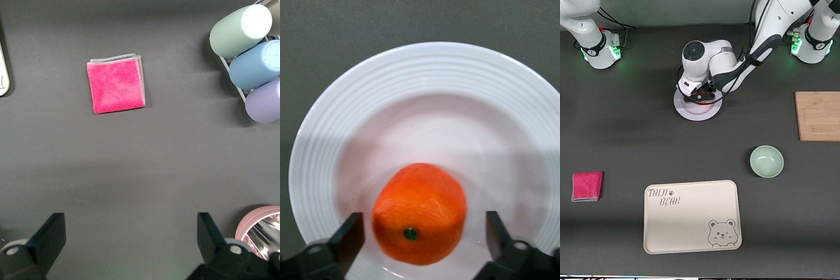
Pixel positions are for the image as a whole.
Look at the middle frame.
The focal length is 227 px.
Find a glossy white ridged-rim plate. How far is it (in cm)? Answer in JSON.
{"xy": [339, 117], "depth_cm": 15.4}
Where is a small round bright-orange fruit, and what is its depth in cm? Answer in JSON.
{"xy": [420, 220], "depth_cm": 13.6}
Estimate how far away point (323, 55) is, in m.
0.172
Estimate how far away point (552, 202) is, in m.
0.175
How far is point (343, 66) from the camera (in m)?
0.174
